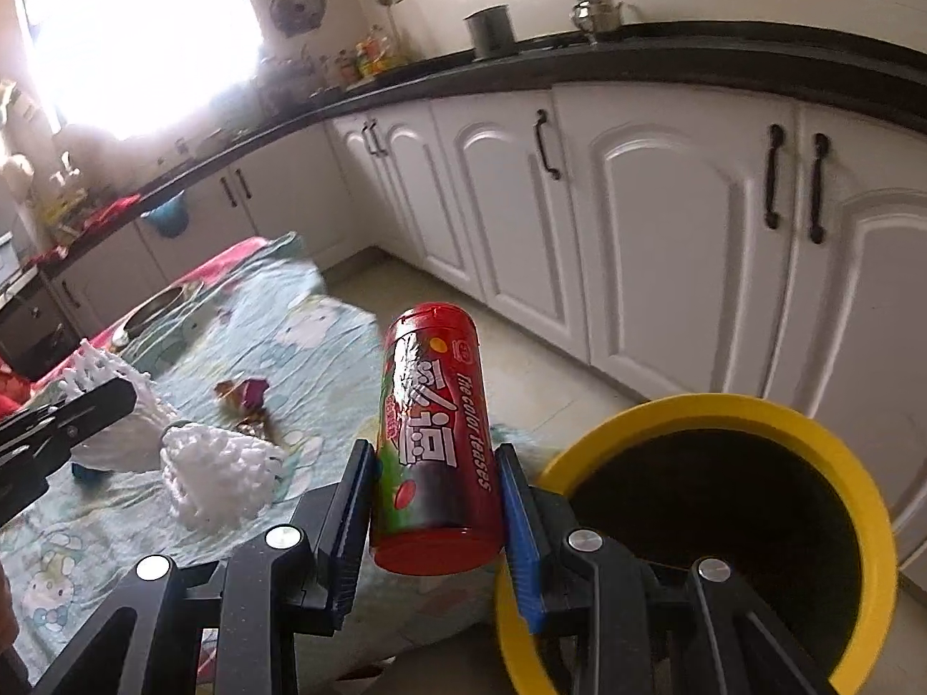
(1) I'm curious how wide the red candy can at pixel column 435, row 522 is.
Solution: About 3.0 cm
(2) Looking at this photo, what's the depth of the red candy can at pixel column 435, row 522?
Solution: About 9.4 cm
